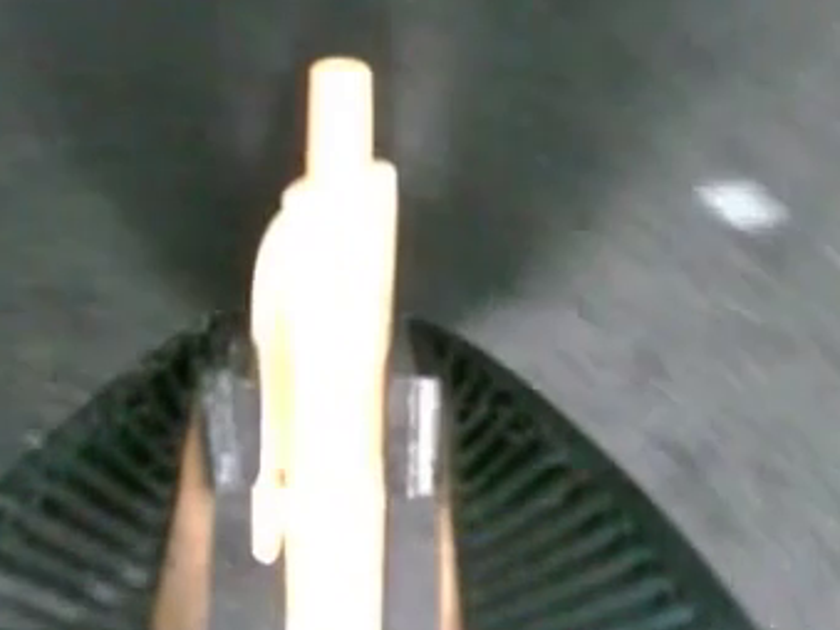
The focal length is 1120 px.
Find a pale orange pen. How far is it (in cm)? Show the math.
Pixel: (330, 316)
Endpoints: (262, 419), (386, 423)
Size in the image = sqrt((386 - 262)**2 + (423 - 419)**2) = 124 px
True size ~ 1.4 cm
Distance = focal length * true size / size in the image = 1120 * 1.4 / 124 = 12.6 cm
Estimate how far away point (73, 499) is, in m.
0.10
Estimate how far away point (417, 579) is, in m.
0.16
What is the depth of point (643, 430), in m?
0.15
